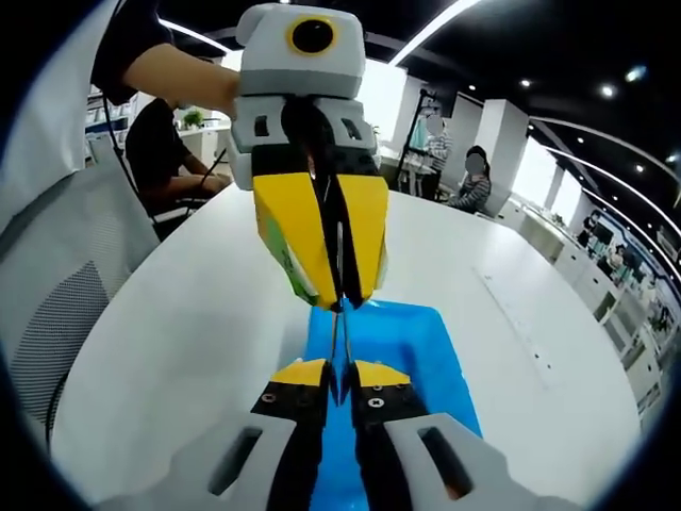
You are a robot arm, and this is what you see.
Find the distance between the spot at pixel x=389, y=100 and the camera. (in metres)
3.466
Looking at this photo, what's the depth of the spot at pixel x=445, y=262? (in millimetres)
405
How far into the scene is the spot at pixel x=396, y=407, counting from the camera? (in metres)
0.066
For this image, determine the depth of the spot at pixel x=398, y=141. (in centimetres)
389.5
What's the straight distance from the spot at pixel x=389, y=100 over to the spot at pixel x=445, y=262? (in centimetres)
440.1
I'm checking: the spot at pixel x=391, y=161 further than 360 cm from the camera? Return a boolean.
False
